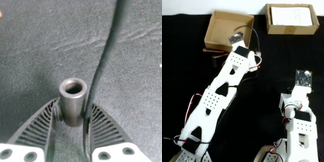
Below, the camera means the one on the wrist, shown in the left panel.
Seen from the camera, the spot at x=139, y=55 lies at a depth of 18.9 centimeters.
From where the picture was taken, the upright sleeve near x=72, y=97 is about 9.8 centimeters away.
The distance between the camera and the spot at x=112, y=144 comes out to 8.4 centimeters.
